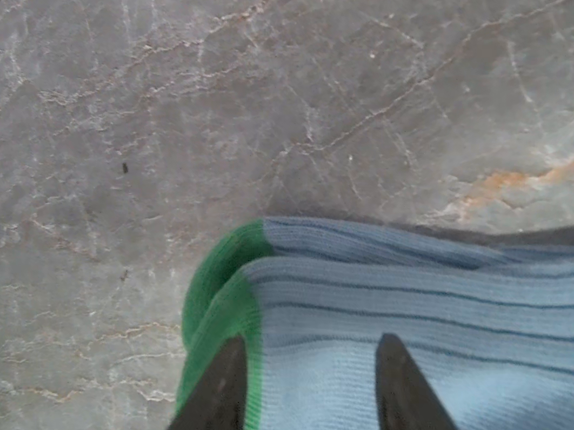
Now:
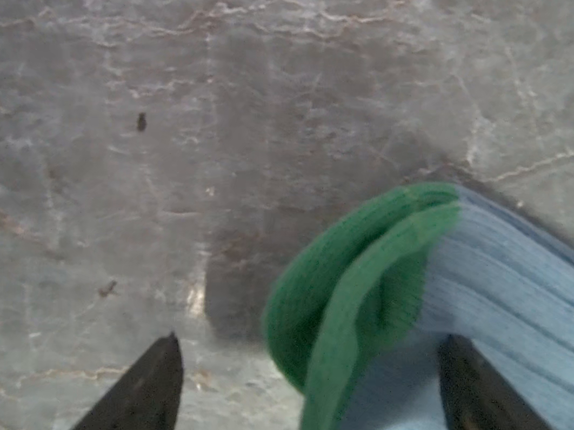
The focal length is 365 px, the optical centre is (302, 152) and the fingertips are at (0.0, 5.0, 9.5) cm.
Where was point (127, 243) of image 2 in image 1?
[129, 244]
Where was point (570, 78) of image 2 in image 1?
[359, 64]
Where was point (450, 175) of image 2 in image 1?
[300, 151]
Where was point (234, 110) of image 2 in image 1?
[169, 146]
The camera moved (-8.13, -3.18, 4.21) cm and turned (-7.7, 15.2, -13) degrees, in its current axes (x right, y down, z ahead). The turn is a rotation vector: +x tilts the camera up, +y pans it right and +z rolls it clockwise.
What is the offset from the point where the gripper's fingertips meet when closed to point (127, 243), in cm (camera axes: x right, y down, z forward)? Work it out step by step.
Same point in image 1: (129, 244)
Lens distortion: small
With the camera's turn undone = (129, 244) rotated by (7.7, -15.2, 13) degrees = (-19, 146)
Disparity in x = -19 − 127 = -146 px
Pixels from centre = -19 − 302 = -321 px
Depth = (focal length × move right − pixels from centre × move ahead) ÷ disparity = (365 × (-8.13) − (-321) × 4.21) ÷ (-146) = (-2967.45 − (-1351.41)) ÷ (-146) = -1616.04 ÷ (-146) = 11.1 cm
Right of the camera ≈ -5.3 cm
Down from the camera ≈ 2.6 cm
Offset = (right, down, depth) − fingertips = (-5.3, 2.6, 11.1) − (0.0, 5.0, 9.5) = (-5.3, -2.4, 1.6) cm
Would the fingertips close on that exact spot? no
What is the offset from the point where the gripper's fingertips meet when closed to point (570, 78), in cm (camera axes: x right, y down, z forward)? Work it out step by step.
Same point in image 1: (359, 64)
Lens distortion: small
With the camera's turn undone = (359, 64) rotated by (7.7, -15.2, 13) degrees = (287, 16)
Disparity in x = 287 − 570 = -283 px
Pixels from centre = 287 − 302 = -15 px
Depth = (focal length × move right − pixels from centre × move ahead) ÷ disparity = (365 × (-8.13) − (-15) × 4.21) ÷ (-283) = (-2967.45 − (-63.15)) ÷ (-283) = -2904.3 ÷ (-283) = 10.3 cm
Right of the camera = (x − centre x) × depth ÷ focal length = (570 − 302) × 10.3 ÷ 365 = 7.6 cm
Down from the camera = (y − centre y) × depth ÷ focal length = (78 − 152) × 10.3 ÷ 365 = -2.1 cm
Offset = (right, down, depth) − fingertips = (7.6, -2.1, 10.3) − (0.0, 5.0, 9.5) = (7.6, -7.1, 0.8) cm
Would the fingertips close on that exact spot? no
